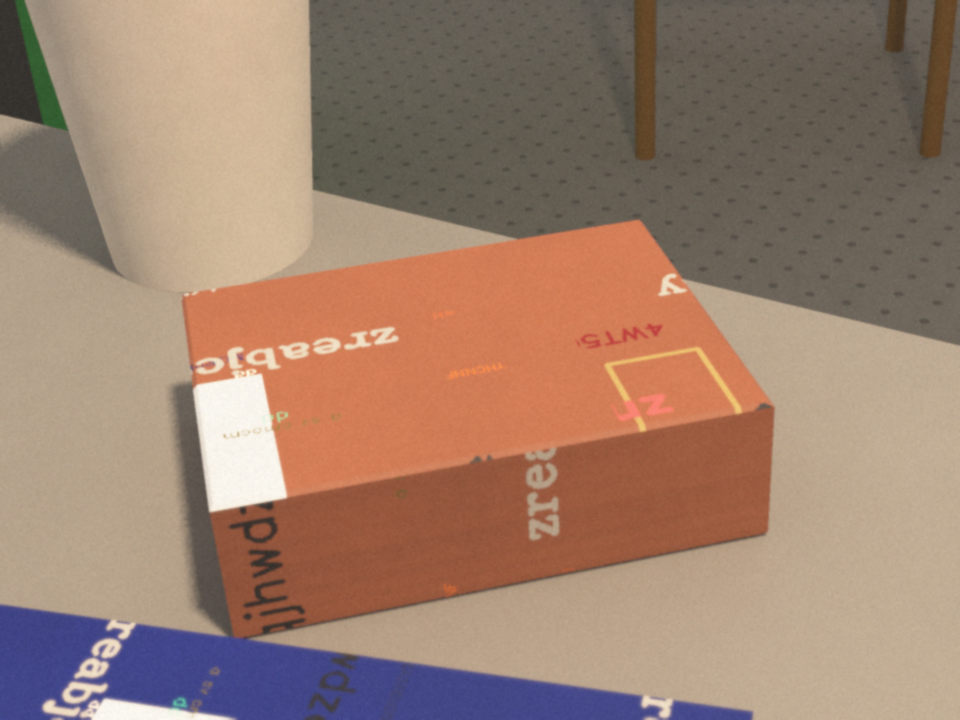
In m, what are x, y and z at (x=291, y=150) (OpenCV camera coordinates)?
(-0.043, -0.048, 0.348)

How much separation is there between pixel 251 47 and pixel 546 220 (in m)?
1.630

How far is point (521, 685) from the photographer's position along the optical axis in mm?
198

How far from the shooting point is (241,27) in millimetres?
321

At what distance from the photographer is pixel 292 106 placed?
1.125ft

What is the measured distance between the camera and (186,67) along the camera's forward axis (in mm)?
320

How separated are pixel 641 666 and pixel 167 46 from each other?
16.3 cm

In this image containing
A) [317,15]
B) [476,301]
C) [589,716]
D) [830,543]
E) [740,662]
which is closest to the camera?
[589,716]

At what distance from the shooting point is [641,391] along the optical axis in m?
0.258

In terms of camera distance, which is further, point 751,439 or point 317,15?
point 317,15

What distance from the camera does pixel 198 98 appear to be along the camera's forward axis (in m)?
0.325

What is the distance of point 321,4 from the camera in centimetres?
269.5

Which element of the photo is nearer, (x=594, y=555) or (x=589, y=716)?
(x=589, y=716)

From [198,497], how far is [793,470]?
0.367ft

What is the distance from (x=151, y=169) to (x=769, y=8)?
92.29 inches

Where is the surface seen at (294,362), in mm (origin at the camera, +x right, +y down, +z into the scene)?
(-33, 0, 272)

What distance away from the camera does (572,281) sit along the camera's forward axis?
0.291 meters

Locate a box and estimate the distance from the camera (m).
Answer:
(467, 424), 0.253 m
